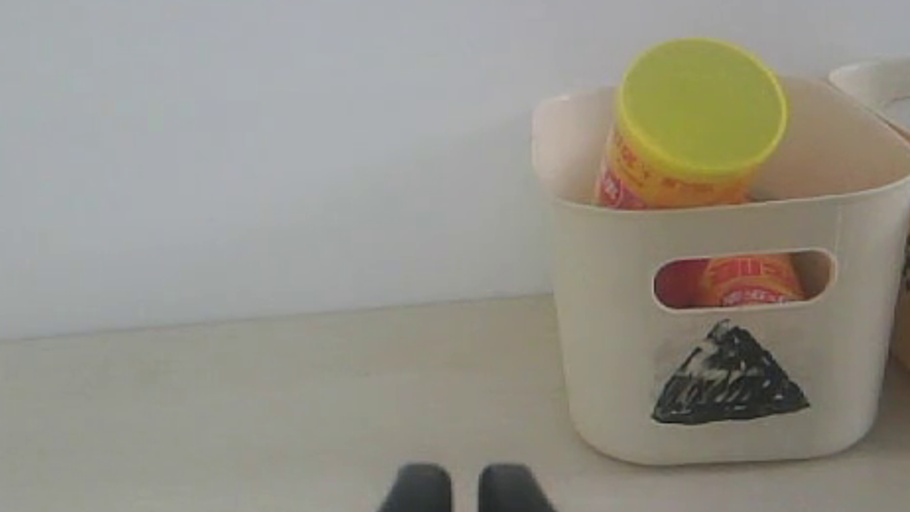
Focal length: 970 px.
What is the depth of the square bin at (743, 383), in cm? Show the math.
Physical size: about 15.3 cm
Opposite edges: (554, 283), (900, 261)
Size in pixels = sqrt((900 - 554)^2 + (283 - 261)^2) = 347 px
Depth = focal length * physical size / size in pixels = 970 * 15.3 / 347 = 42.8 cm
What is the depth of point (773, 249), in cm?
41.4
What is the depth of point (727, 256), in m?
0.452
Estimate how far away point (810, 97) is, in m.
0.567
